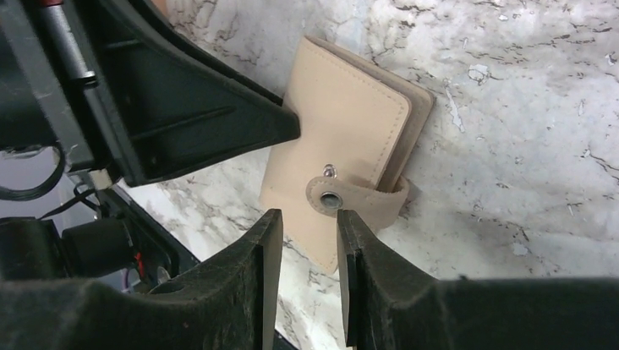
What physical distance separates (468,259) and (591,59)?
3.62 inches

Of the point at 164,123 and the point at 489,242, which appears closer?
the point at 489,242

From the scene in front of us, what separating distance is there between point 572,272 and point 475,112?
0.072 m

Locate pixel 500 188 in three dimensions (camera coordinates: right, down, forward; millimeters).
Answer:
(78, 5, 146)

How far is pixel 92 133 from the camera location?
0.161 m

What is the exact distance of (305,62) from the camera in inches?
7.26

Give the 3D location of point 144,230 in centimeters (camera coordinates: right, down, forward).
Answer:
(-17.8, 6.0, 40.5)

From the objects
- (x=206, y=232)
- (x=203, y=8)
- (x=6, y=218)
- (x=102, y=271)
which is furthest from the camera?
(x=102, y=271)

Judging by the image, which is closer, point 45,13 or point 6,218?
point 45,13

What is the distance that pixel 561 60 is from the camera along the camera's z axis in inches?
4.81

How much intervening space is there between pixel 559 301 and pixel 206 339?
0.152 feet

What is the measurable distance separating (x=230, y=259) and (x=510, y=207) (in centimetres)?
11.4

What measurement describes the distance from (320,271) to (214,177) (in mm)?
119

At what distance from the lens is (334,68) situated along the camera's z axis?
17.1cm

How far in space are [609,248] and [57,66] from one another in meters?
0.219

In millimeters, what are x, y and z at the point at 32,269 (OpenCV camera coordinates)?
(-250, 85, 341)

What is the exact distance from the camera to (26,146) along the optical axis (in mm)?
176

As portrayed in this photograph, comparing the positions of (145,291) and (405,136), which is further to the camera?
(145,291)

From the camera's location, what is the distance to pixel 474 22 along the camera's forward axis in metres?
0.139

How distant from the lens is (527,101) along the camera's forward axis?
132 mm

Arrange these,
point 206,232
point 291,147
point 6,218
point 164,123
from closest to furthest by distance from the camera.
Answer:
point 164,123 < point 291,147 < point 206,232 < point 6,218

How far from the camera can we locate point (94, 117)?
0.522 ft

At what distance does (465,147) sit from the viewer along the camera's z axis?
0.152 m
